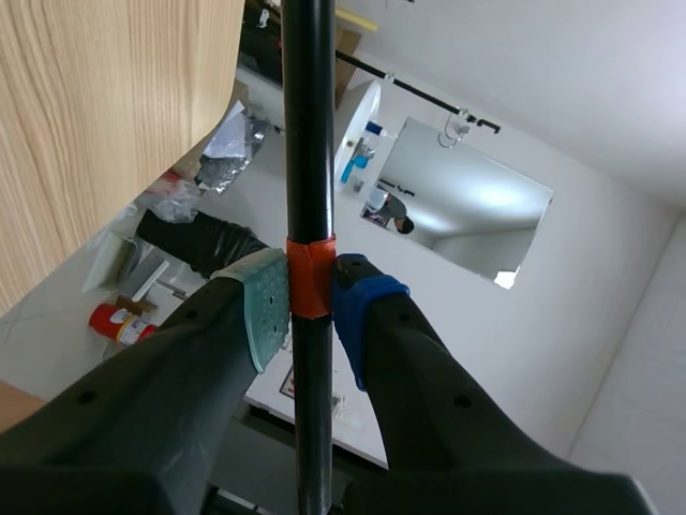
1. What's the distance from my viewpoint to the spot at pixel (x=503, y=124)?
227.7 centimetres
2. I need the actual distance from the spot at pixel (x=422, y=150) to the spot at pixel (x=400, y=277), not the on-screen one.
69.7 centimetres
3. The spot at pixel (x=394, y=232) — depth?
227.5 centimetres
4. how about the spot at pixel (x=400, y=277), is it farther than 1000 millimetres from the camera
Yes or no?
yes
